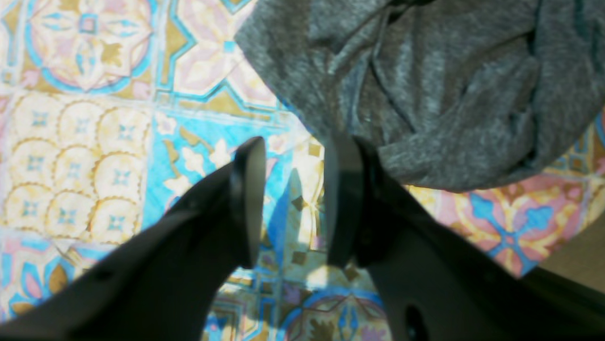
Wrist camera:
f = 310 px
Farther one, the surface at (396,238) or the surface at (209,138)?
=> surface at (209,138)
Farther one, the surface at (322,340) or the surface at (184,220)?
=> surface at (322,340)
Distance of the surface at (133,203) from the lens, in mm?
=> 191
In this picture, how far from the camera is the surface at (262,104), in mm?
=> 189
